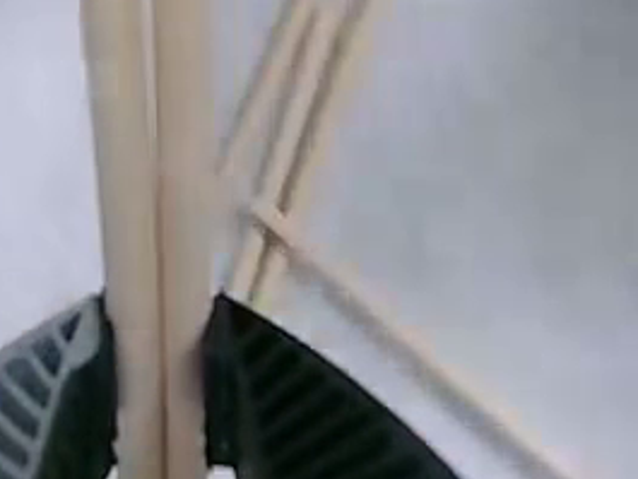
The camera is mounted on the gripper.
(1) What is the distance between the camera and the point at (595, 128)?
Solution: Depth: 26.8 centimetres.
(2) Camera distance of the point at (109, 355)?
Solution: Its depth is about 12.5 centimetres.
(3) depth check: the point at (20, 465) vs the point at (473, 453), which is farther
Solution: The point at (473, 453) is more distant.
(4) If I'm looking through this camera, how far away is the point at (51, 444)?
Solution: 10.3 centimetres, roughly.
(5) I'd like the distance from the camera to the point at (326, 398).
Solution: Approximately 11.4 centimetres.
